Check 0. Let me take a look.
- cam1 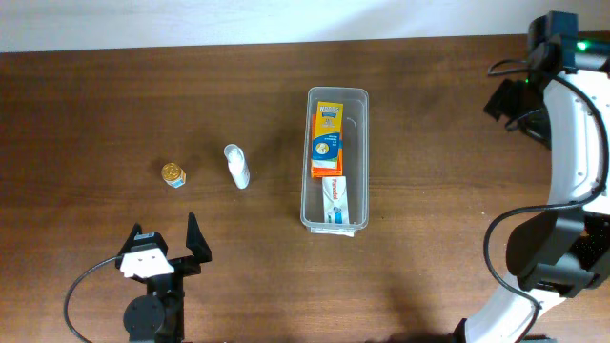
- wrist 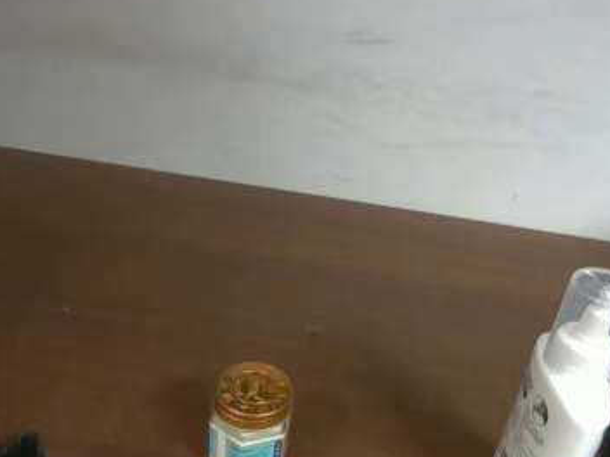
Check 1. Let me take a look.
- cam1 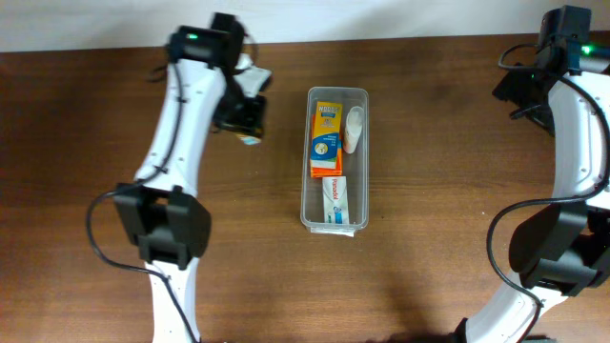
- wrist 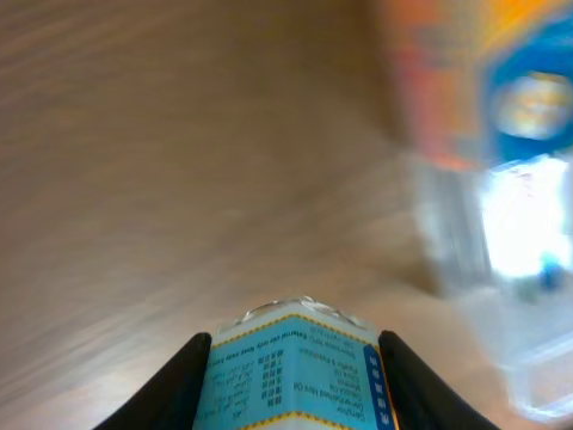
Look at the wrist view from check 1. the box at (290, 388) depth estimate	0.066 meters
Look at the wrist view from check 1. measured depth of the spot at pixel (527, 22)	0.145 meters
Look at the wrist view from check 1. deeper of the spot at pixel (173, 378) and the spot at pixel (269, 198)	the spot at pixel (269, 198)
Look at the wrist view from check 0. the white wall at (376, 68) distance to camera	0.581 meters
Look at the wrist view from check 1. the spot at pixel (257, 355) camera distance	0.078 meters
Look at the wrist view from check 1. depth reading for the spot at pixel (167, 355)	0.278 meters
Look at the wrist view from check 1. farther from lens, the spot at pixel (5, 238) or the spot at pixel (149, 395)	the spot at pixel (5, 238)
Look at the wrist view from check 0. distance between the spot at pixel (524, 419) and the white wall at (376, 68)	0.417 meters
